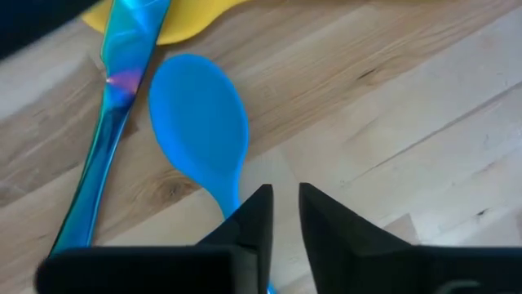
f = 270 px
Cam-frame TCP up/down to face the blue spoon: Up
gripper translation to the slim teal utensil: 7.8 centimeters to the left, then 2.9 centimeters up, then 2.3 centimeters forward
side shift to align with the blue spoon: 3.9 centimeters to the left
